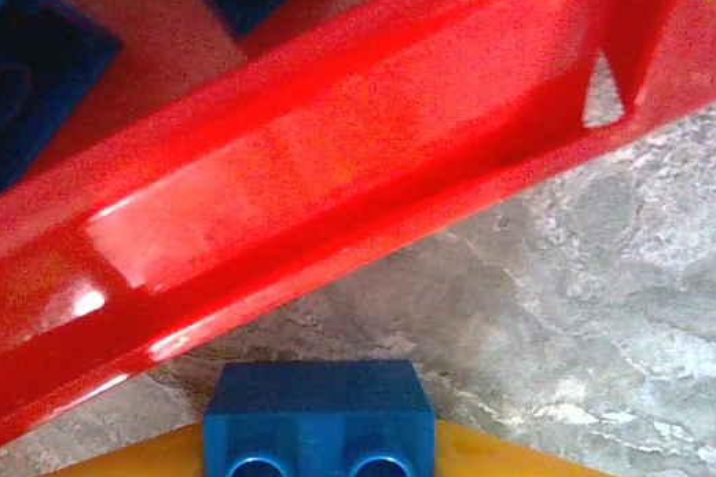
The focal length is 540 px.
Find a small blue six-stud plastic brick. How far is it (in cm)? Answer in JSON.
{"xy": [319, 448], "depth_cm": 7.3}
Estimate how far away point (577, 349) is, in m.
0.090
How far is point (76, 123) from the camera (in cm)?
8.1
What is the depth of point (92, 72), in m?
0.077
